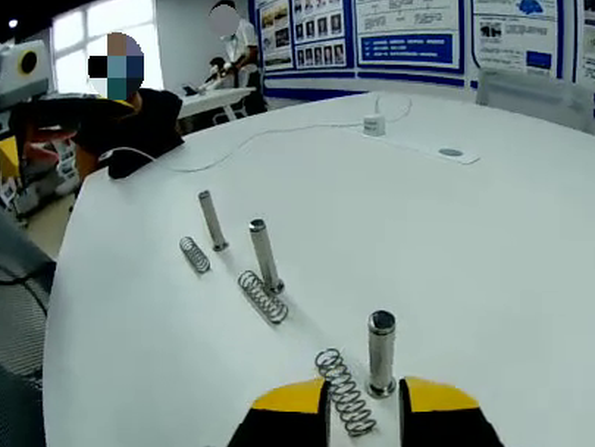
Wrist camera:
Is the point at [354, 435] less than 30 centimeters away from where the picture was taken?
yes
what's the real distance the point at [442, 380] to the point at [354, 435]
That's roughly 5.8 centimeters.
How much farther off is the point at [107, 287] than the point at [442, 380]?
The point at [107, 287] is 12.7 centimeters farther back.
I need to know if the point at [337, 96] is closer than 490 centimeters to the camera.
yes
